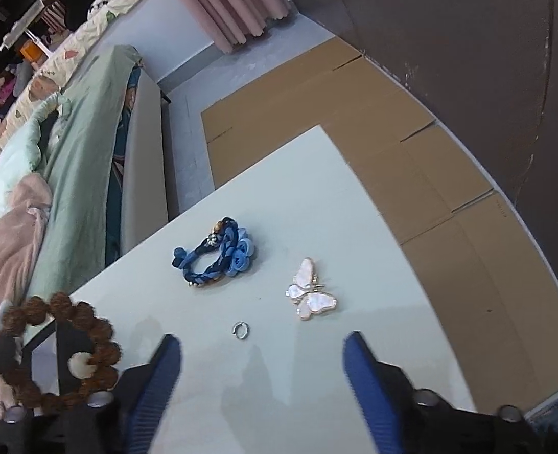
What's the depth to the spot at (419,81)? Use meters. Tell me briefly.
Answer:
Approximately 0.728 metres.
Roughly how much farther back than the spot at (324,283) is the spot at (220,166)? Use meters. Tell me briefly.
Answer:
Approximately 0.839 metres.
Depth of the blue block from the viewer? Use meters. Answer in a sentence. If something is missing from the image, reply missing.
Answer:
missing
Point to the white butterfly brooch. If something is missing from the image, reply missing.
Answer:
(310,296)
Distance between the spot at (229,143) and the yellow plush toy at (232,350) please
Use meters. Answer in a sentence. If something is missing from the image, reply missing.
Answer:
missing
